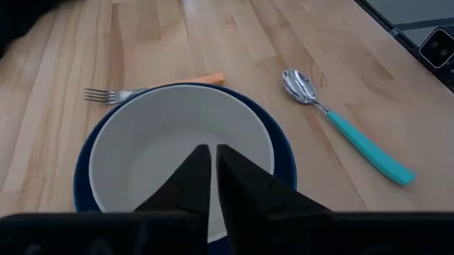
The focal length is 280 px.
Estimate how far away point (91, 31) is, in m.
0.519
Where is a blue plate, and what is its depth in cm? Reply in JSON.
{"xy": [285, 165], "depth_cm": 23.5}
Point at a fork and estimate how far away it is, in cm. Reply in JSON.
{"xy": [109, 97], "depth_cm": 39.1}
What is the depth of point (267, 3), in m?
0.546
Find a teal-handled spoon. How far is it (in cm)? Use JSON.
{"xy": [298, 85], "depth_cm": 36.5}
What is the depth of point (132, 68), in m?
0.437
